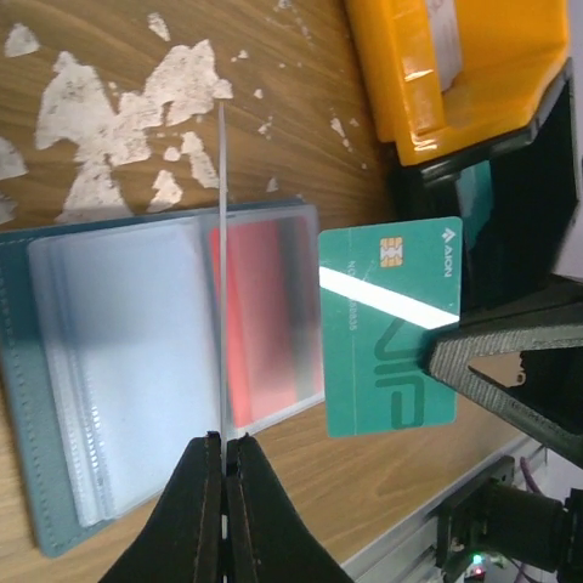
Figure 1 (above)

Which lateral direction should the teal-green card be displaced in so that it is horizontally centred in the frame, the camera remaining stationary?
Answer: Left.
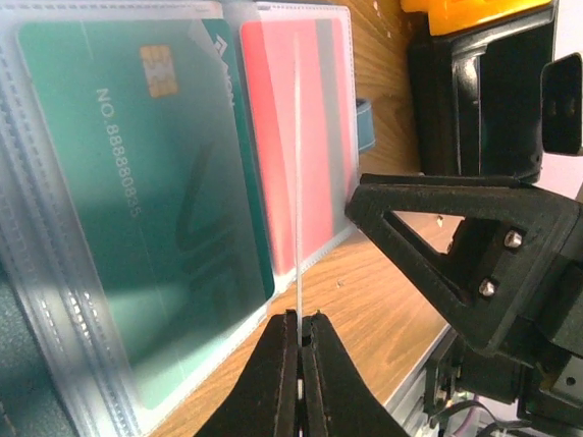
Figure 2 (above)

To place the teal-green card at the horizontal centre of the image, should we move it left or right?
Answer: Right.
